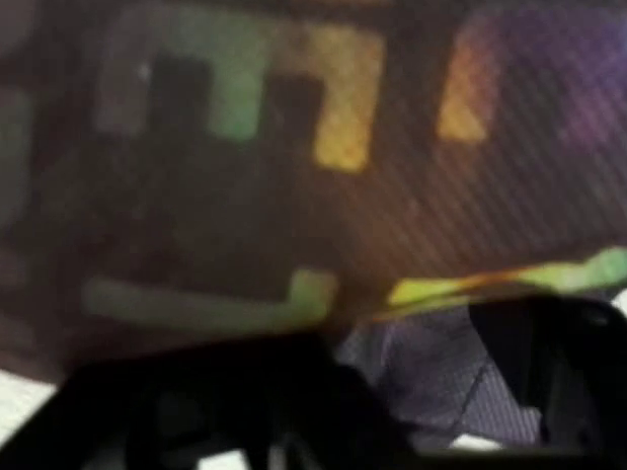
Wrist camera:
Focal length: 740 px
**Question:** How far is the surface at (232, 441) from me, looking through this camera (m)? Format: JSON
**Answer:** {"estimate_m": 0.123}

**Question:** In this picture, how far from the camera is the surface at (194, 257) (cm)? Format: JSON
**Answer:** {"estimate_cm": 10.1}

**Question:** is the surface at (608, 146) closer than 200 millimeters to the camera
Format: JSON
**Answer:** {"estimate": true}

